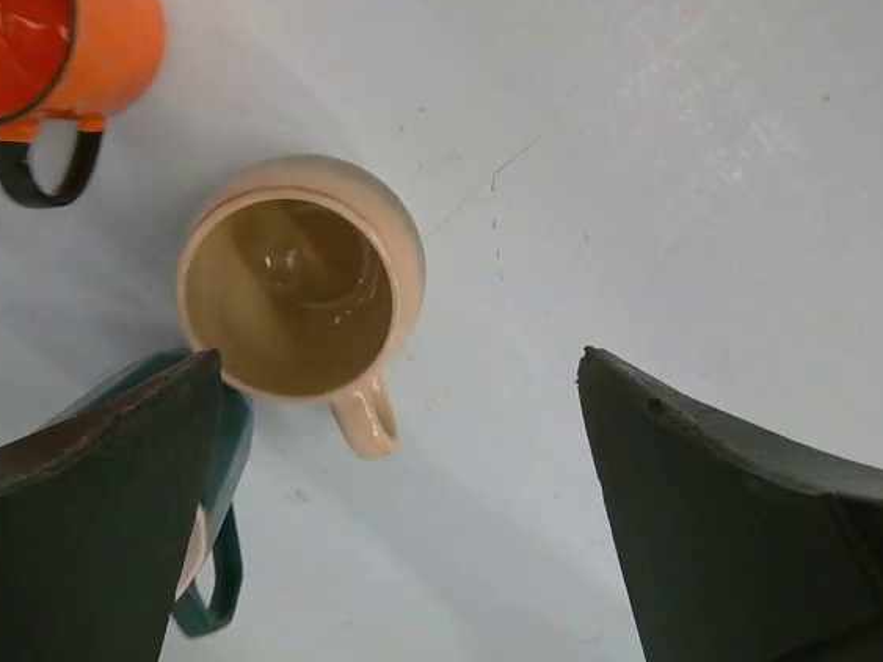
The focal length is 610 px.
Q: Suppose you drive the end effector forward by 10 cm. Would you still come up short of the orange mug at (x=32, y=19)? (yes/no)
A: Yes
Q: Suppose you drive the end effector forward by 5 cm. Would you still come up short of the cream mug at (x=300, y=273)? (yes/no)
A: Yes
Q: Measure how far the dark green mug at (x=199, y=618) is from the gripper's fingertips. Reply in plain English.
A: The gap is 18.4 cm.
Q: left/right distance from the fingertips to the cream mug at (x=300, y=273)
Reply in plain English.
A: 5.2 cm to the left to line up with the cream mug at (x=300, y=273).
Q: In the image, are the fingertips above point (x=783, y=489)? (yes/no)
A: Yes.
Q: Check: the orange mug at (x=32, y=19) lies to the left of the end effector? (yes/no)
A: Yes
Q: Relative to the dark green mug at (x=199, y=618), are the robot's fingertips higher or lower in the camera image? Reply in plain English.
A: The robot's fingertips are higher in the camera image.
